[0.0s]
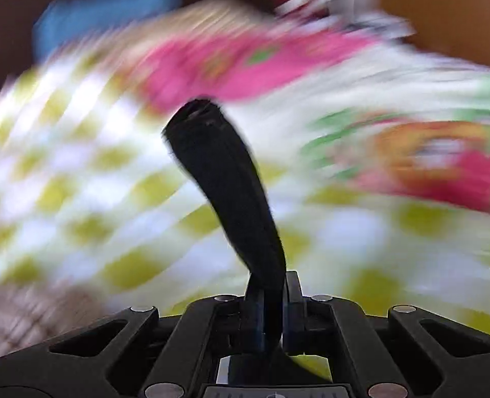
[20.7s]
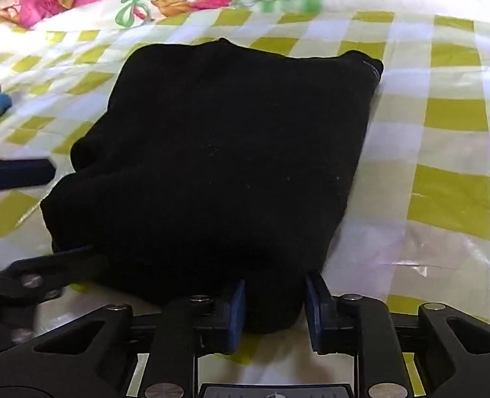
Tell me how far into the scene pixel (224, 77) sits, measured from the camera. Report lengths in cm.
27.6
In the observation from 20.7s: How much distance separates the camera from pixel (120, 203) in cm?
17.6
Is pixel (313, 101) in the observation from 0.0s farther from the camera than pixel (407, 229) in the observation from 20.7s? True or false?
true
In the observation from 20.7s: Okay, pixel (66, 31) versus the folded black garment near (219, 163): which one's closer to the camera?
folded black garment near (219, 163)
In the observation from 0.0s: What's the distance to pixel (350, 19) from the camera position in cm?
135.2
